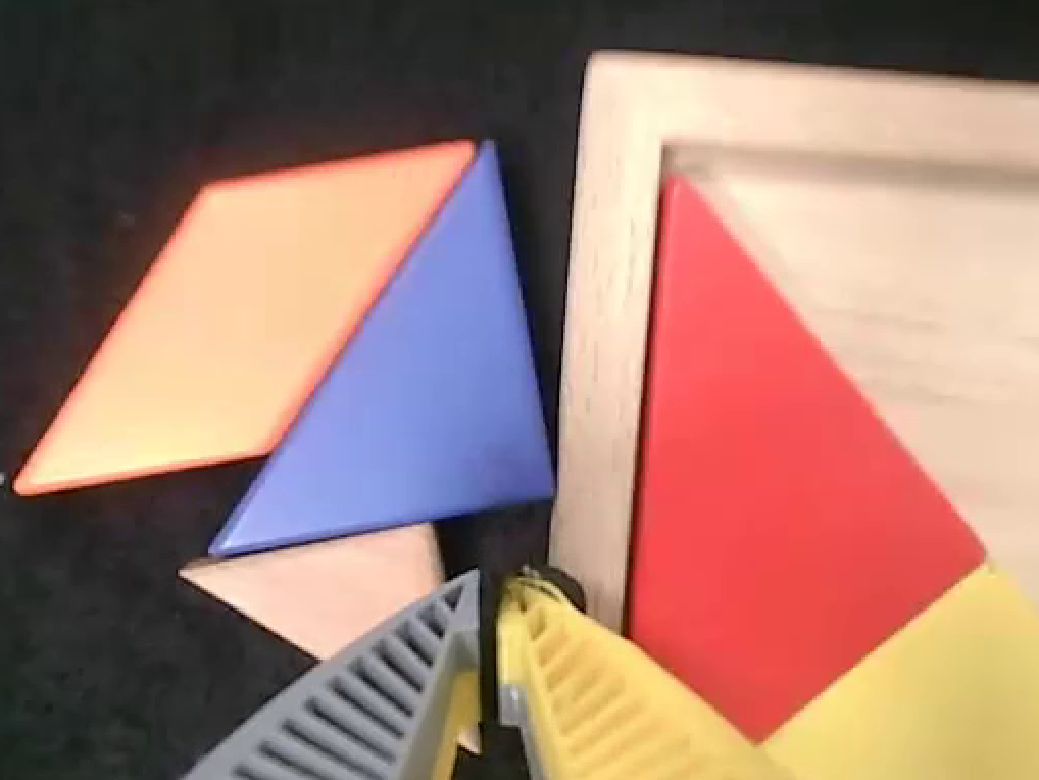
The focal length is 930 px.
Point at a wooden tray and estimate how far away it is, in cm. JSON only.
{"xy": [611, 288], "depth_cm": 12.2}
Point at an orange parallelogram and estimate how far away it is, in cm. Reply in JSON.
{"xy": [243, 309], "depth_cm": 11.6}
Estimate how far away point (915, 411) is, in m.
0.129
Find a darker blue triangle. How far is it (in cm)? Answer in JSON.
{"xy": [417, 401], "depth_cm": 11.8}
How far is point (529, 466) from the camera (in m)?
0.120
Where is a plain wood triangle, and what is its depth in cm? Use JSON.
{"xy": [325, 589], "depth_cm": 12.3}
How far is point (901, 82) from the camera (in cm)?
11.9
